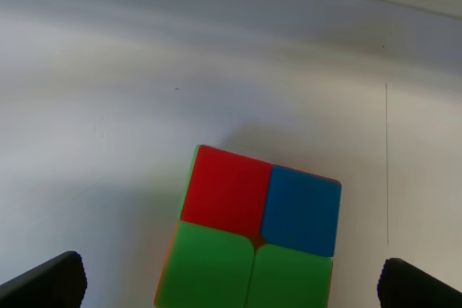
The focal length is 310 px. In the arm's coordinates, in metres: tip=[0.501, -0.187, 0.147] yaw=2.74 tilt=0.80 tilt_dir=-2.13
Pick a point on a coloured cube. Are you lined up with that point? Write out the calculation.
Coloured cube: pixel (253, 242)
Spot straight below the gripper: (233, 260)
Offset right in the picture ≈ 0.006 m
Offset up in the picture ≈ 0.006 m
Picture right, in the arm's axes = (cos(yaw), sin(yaw)) = (cos(2.74), sin(2.74)) = (-0.920, 0.391)
Picture up, in the arm's axes = (-sin(yaw), cos(yaw)) = (-0.391, -0.920)
Move = offset right * picture right + offset up * picture up = 0.006 * (-0.920, 0.391) + 0.006 * (-0.391, -0.920) = (-0.008, -0.003) m
New position = tip + move = (0.501, -0.187) + (-0.008, -0.003) = (0.493, -0.190) m
Length of the move = sqrt((-0.008)^2 + (-0.003)^2) = 0.009 m
Lined up (within 0.02 m)? 0.009 < 0.02, so yes
